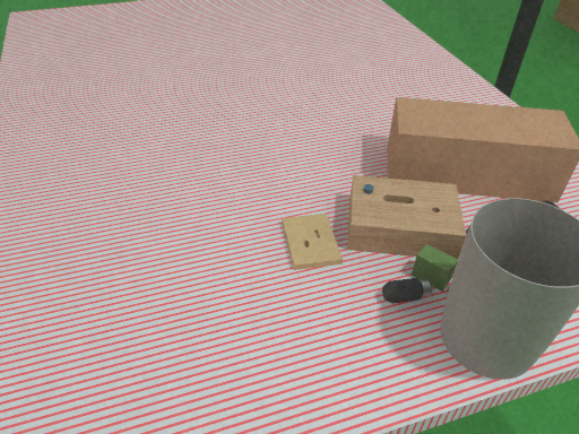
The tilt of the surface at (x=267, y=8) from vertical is 90 degrees.
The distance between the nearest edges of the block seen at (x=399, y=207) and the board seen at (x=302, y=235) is 0.012 m.
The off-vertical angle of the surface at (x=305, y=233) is 90 degrees.
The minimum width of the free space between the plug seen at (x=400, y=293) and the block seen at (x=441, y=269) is 0.009 m.
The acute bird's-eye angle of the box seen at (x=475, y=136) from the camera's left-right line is 7 degrees.
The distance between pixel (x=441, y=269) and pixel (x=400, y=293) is 0.053 m.
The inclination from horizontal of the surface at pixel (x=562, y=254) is 89 degrees.
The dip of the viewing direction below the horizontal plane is 42 degrees.
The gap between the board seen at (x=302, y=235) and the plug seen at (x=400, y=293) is 0.060 m.
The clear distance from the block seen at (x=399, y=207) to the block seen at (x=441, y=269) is 0.011 m.
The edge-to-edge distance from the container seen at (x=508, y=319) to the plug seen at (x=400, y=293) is 0.020 m.
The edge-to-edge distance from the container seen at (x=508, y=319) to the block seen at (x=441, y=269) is 0.018 m.
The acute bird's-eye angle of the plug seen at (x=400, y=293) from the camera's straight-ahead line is 79 degrees.
